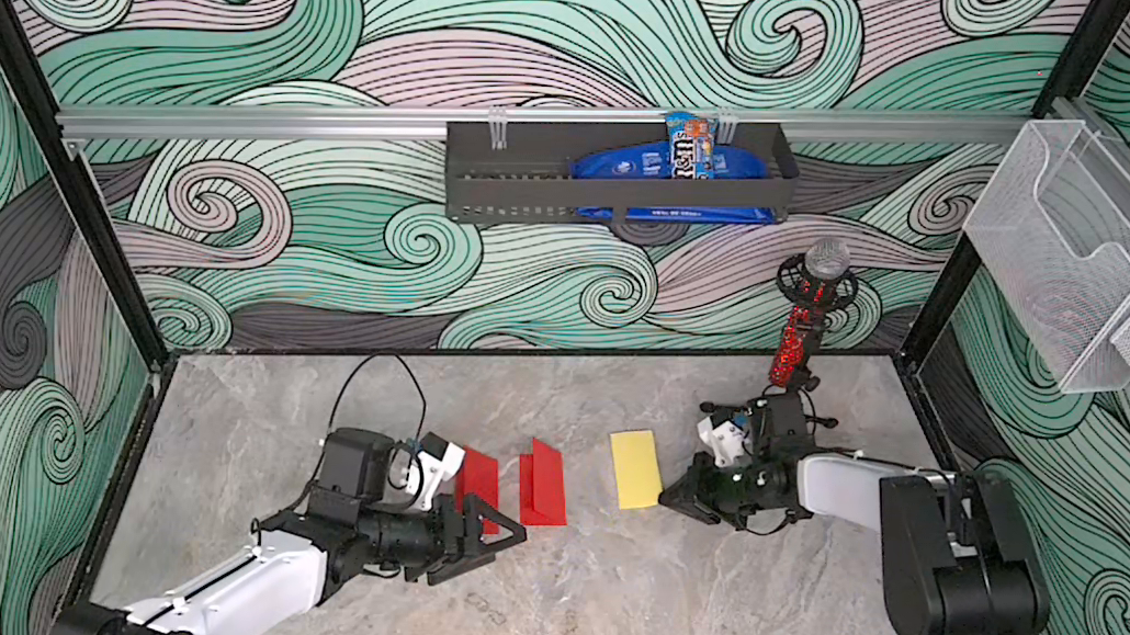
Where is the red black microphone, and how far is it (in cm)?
(820, 280), 97.1 cm
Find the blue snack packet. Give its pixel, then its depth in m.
(690, 148), 0.917 m
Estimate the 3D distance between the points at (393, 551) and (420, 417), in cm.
14.6
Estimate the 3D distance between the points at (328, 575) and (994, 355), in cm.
94.8
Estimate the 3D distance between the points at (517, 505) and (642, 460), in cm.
18.9
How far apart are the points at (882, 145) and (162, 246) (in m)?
0.983
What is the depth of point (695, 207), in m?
0.911
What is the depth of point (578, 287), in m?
1.197
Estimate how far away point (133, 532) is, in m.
1.029
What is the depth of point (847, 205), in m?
1.083
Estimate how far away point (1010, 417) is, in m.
1.052
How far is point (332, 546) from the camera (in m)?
0.657
